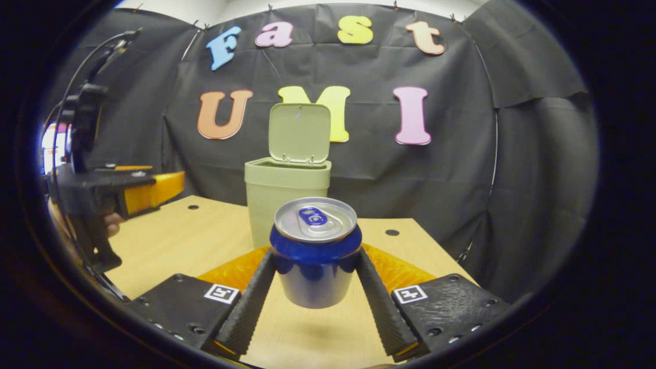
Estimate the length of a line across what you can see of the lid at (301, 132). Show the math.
Actual size ~ 19.3 cm
Edges: (268, 132), (329, 133)
Size in the image = sqrt((329 - 268)**2 + (133 - 132)**2) = 61 px
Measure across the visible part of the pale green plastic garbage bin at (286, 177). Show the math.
Actual size ~ 19.6 cm
Edges: (244, 175), (329, 175)
Size in the image = 329 - 244 = 85 px
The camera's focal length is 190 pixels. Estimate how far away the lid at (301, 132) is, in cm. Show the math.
Depth = focal length * actual size / size in the image = 190 * 19.3 / 61 = 60.1 cm
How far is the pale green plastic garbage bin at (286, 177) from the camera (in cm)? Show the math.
Depth = focal length * actual size / size in the image = 190 * 19.6 / 85 = 43.8 cm
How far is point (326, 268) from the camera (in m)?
0.095
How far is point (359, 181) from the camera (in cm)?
81.5
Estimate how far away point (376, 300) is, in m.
0.067
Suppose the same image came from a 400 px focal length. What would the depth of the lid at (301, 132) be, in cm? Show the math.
Depth = focal length * actual size / size in the image = 400 * 19.3 / 61 = 126.6 cm
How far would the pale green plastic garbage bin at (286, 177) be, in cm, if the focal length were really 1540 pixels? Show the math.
Depth = focal length * actual size / size in the image = 1540 * 19.6 / 85 = 355.1 cm
